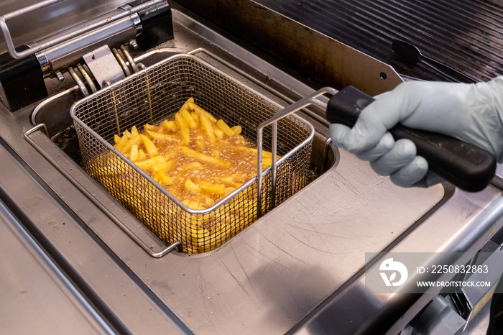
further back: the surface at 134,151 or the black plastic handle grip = surface at 134,151
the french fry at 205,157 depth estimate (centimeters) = 84.7
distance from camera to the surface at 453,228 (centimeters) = 73.8
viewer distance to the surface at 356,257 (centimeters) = 71.6
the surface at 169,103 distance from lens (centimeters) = 96.4
